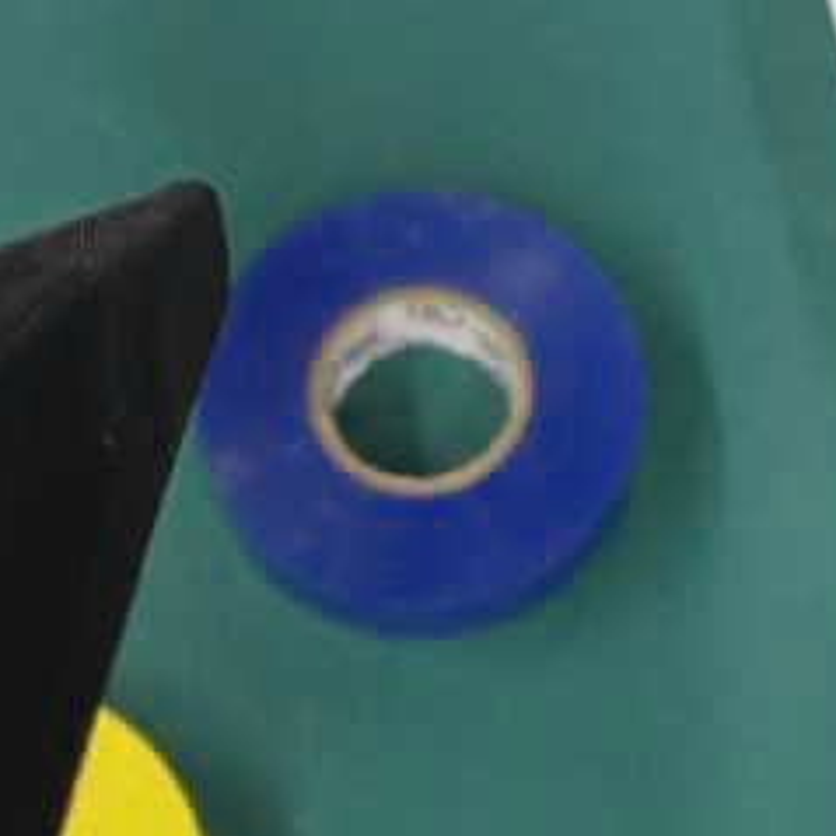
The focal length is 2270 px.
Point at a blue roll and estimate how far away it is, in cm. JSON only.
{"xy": [397, 554], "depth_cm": 36.6}
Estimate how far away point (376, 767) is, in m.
0.366
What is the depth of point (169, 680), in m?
0.371
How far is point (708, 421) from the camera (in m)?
0.397
